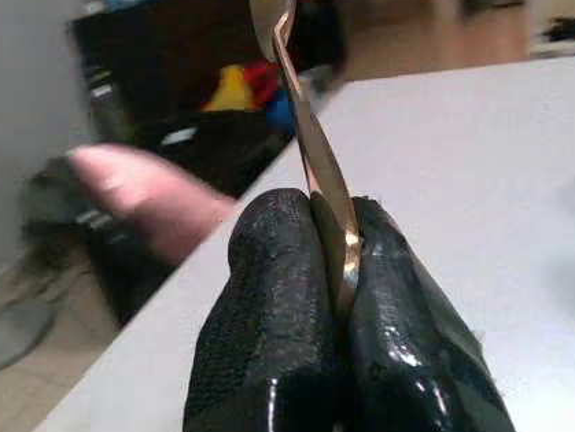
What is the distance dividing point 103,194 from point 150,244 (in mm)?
104

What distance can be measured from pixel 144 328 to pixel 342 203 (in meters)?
0.376

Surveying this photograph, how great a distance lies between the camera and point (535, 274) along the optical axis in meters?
0.375

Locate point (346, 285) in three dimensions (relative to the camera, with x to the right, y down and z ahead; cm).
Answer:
(0.7, 0.9, 7.0)

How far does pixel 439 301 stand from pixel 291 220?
0.91 inches

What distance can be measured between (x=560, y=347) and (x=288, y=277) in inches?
11.79

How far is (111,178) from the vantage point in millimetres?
849

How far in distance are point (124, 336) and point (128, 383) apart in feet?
0.177

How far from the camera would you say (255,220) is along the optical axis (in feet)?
0.265

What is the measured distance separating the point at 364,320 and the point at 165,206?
81.6cm

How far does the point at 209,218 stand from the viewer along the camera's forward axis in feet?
2.955

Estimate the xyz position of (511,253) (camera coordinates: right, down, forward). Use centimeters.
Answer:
(15.6, 2.6, 40.0)

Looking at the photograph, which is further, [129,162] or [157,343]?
[129,162]

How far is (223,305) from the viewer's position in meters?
0.070

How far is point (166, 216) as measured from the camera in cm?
85.8

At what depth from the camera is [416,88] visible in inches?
31.51

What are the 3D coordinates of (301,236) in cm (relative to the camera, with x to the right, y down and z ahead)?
(0.2, 0.3, 7.7)

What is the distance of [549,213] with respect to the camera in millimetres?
430

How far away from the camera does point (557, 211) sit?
430 millimetres
